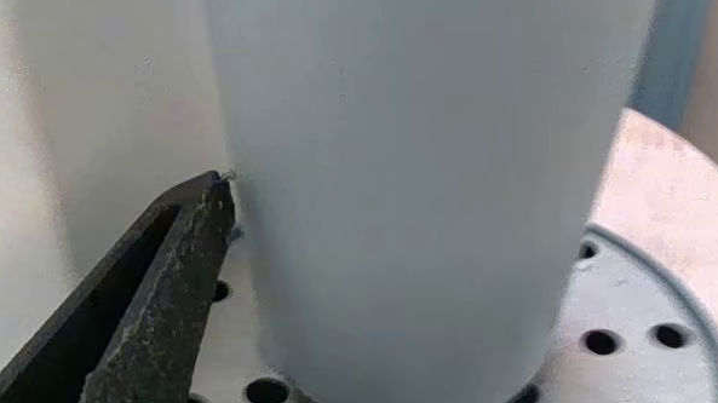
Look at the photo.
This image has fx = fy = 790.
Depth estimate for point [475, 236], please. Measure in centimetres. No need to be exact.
13 centimetres
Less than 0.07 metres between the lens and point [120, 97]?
No
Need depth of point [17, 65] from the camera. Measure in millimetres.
134 millimetres
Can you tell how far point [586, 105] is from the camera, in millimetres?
115 millimetres
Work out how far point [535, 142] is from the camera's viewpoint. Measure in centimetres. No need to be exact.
12 centimetres
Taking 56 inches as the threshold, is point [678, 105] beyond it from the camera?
No
